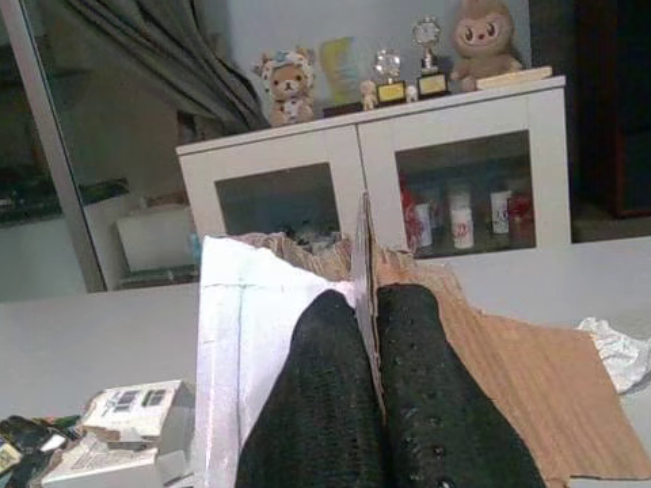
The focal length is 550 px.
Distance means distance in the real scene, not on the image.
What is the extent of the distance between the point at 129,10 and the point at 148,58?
114 millimetres

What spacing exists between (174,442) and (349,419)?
326 millimetres

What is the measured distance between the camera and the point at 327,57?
130.1 cm

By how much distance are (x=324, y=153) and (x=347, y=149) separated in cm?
4.5

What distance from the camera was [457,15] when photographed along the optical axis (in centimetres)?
127.8

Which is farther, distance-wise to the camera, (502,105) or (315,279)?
(502,105)

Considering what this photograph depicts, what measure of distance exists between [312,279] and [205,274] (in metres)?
0.03

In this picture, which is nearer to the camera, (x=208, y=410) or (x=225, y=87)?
(x=208, y=410)

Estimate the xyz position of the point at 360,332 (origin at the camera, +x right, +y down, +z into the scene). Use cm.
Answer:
(0.6, 1.5, 9.0)

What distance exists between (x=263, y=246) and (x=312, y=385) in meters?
0.07

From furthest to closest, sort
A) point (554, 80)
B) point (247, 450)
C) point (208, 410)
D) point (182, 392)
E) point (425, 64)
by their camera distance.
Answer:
point (425, 64)
point (554, 80)
point (182, 392)
point (208, 410)
point (247, 450)

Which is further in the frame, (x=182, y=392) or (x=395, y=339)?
(x=182, y=392)

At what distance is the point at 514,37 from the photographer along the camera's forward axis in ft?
4.15

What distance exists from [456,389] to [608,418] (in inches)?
3.75

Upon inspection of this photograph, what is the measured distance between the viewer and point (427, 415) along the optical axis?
0.207 feet

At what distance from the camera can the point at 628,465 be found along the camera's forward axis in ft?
0.42

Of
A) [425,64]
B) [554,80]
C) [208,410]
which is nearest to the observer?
[208,410]

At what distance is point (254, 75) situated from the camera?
1407mm

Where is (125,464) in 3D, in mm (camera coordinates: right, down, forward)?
(-123, 135, 326)

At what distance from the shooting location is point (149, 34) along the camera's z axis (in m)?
1.35

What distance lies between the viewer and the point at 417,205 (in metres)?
1.12

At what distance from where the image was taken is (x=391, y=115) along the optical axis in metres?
1.04

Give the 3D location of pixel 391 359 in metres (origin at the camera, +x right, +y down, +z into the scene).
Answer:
(0.009, 0.016, 0.074)
